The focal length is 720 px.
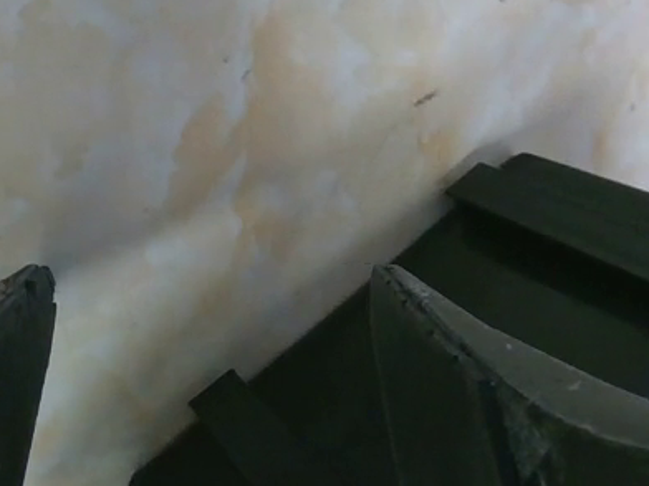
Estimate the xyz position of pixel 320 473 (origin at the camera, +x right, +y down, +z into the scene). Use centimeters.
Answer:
(-0.2, 5.0, 16.1)

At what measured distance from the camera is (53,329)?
0.15 meters

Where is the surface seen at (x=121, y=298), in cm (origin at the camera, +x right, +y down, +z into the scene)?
(-4.6, 1.3, 15.8)

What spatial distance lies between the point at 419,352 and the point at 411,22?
0.09m

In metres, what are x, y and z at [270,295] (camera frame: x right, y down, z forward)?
(-0.014, 0.013, 0.185)

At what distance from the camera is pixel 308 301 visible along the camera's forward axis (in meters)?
0.19

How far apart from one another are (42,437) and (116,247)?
48 mm

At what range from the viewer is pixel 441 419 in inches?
4.21

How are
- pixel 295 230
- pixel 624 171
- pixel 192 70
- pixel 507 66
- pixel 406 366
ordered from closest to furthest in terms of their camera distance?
1. pixel 406 366
2. pixel 192 70
3. pixel 295 230
4. pixel 507 66
5. pixel 624 171

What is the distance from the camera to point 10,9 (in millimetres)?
121

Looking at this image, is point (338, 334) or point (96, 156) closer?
point (96, 156)

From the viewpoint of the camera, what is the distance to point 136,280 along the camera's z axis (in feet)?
0.52

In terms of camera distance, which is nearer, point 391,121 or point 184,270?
point 184,270

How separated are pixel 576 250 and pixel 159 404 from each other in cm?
10.8

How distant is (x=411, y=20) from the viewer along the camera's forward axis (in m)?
0.18

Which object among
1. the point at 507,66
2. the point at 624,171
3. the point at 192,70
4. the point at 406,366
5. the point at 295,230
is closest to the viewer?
the point at 406,366

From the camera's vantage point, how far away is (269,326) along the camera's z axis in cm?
18.8

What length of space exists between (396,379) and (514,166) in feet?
0.35

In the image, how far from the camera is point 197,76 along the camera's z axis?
14.9 cm

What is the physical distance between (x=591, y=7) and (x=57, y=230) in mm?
165

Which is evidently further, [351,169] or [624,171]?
[624,171]

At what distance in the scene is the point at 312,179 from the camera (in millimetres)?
178
